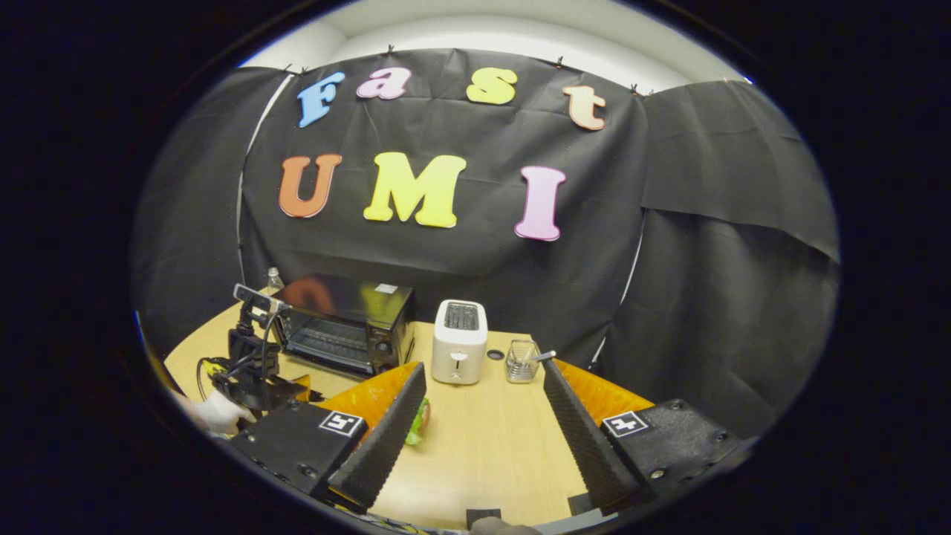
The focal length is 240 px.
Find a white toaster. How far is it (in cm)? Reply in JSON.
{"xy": [461, 333], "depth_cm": 48.2}
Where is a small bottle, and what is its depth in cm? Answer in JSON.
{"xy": [276, 284], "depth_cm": 48.5}
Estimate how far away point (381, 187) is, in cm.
76.9
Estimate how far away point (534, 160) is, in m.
0.76
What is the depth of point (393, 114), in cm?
69.3
